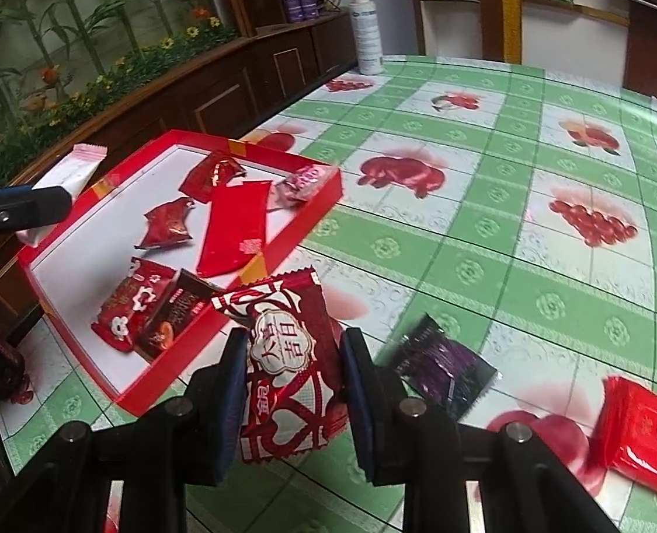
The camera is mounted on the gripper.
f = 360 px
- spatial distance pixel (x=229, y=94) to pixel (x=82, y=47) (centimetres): 58
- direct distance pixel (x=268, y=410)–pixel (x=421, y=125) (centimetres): 40
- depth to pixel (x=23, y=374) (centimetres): 23
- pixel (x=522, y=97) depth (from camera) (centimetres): 44
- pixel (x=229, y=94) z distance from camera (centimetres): 119
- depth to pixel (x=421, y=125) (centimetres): 41
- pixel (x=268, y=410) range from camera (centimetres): 10
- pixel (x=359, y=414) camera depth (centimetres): 9
